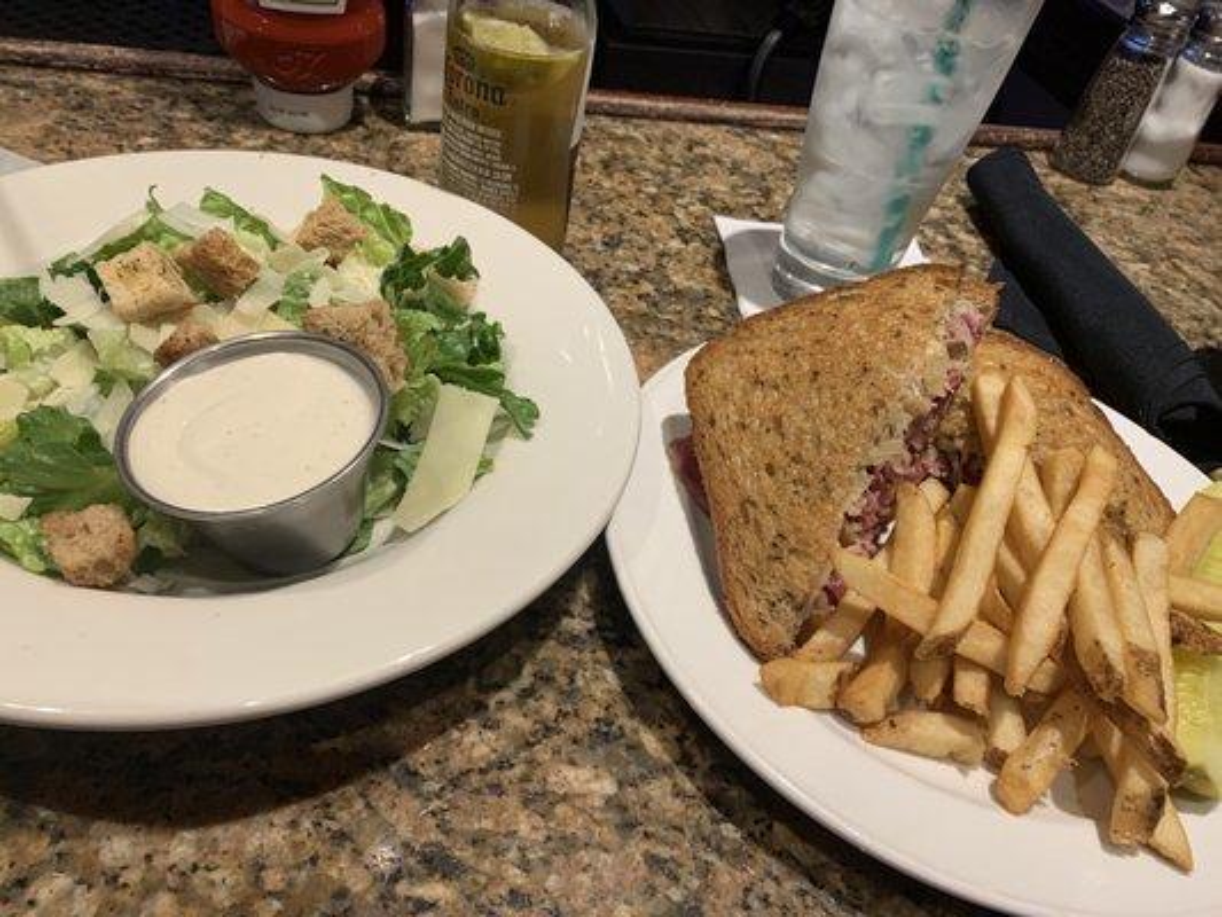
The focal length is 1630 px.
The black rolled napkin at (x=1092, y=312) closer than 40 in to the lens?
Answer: Yes
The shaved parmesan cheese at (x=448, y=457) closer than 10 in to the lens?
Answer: No
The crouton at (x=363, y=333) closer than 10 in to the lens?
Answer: No
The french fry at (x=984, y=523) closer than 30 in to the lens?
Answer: Yes
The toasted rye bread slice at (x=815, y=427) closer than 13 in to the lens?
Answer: No
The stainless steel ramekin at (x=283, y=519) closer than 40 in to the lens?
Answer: Yes
